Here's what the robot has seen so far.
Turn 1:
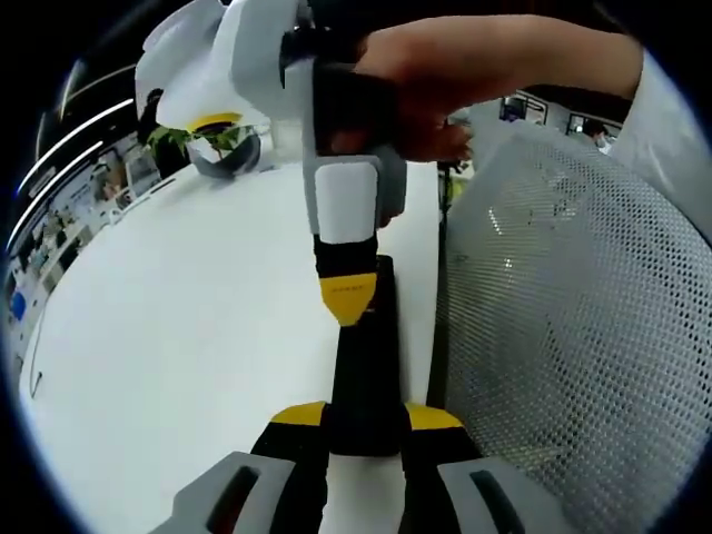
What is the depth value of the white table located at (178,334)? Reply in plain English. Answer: Looks like 6.1 inches.
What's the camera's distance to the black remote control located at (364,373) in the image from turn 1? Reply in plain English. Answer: 4.9 inches, roughly.
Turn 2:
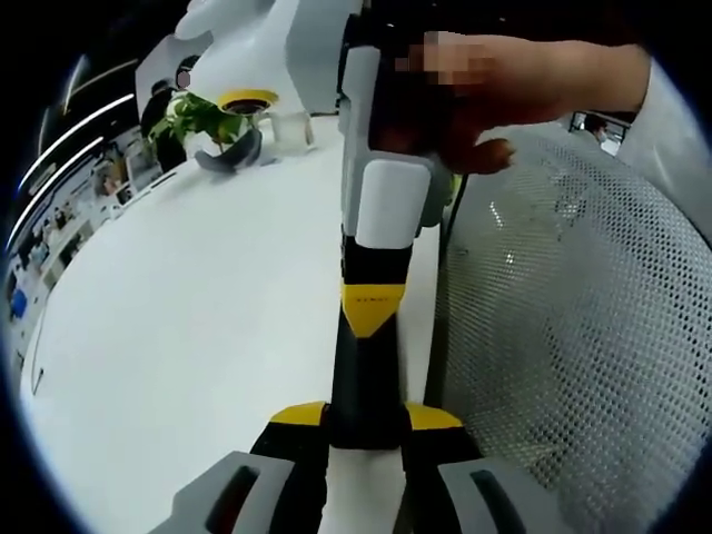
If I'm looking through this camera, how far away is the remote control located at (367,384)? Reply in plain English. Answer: 4.7 inches, roughly.
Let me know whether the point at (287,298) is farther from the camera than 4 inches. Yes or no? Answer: Yes.
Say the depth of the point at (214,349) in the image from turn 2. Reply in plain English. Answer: The point at (214,349) in the image from turn 2 sits about 5.8 inches away.
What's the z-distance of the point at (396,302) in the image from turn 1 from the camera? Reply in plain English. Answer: The depth is 7.1 inches.
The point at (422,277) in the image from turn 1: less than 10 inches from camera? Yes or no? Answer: Yes.
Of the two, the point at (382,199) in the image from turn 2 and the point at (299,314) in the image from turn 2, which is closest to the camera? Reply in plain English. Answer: The point at (382,199) in the image from turn 2 is nearer the lens.
